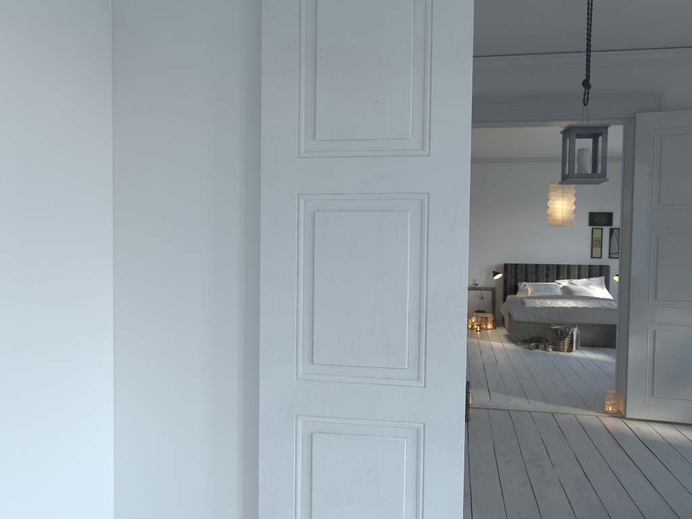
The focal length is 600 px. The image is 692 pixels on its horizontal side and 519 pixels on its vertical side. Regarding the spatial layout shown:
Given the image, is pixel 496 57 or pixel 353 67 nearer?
pixel 353 67

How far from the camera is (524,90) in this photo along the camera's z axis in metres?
4.74

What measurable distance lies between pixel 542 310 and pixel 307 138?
6.80 metres

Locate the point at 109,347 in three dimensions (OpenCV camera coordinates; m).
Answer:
(-0.84, 0.27, 2.12)

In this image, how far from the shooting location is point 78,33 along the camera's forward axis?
6.27 feet

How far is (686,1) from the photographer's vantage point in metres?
3.61

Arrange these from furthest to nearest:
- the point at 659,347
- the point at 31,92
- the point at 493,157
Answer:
the point at 493,157
the point at 659,347
the point at 31,92

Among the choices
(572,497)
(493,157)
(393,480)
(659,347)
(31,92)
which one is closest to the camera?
(31,92)

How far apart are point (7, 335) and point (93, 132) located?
0.74 meters

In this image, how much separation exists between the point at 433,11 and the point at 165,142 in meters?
0.99

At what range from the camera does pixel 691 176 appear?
14.5ft

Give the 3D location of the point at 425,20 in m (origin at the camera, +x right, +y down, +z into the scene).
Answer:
(0.24, -0.77, 1.84)

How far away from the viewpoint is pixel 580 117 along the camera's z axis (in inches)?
183

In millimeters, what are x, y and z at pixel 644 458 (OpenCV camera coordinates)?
(1886, 1188, 3788)

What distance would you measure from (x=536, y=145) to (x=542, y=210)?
5.23ft

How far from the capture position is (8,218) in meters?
1.63

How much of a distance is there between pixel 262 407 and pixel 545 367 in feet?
17.4

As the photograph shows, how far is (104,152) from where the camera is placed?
6.78ft

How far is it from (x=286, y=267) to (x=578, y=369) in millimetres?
5446

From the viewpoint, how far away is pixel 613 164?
388 inches

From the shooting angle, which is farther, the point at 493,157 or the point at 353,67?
the point at 493,157

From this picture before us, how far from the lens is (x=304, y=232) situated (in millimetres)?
1931

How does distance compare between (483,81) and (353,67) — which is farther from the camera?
(483,81)
